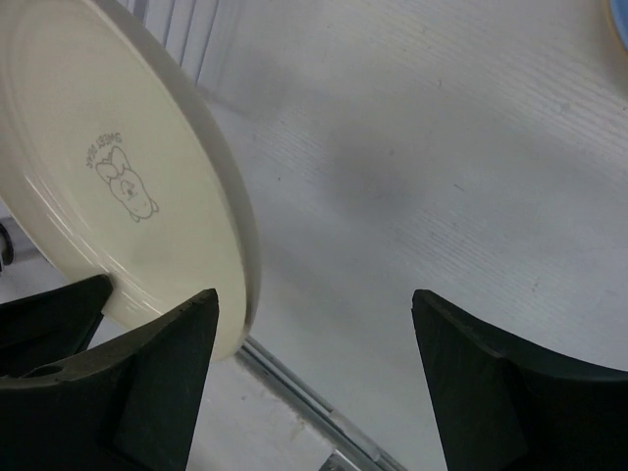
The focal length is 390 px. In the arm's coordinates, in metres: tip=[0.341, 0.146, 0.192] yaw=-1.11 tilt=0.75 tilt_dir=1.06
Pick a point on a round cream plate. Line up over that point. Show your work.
Round cream plate: pixel (121, 182)
Spot straight below the gripper: (428, 212)
Gap right in the picture ≈ -0.116 m
Gap up in the picture ≈ 0.040 m
Picture right, in the arm's axes = (cos(yaw), sin(yaw)) = (cos(-1.11), sin(-1.11)) = (0.445, -0.896)
Picture up, in the arm's axes = (-sin(yaw), cos(yaw)) = (0.896, 0.445)
Move = gap right × picture right + gap up × picture up = -0.116 × (0.445, -0.896) + 0.040 × (0.896, 0.445) = (-0.016, 0.122) m
Target = tip + move = (0.341, 0.146) + (-0.016, 0.122) = (0.325, 0.268) m
Distance to move = √((-0.016)² + 0.122²) = 0.123 m
Already lined up (within 0.02 m)? 0.123 ≥ 0.02, so no
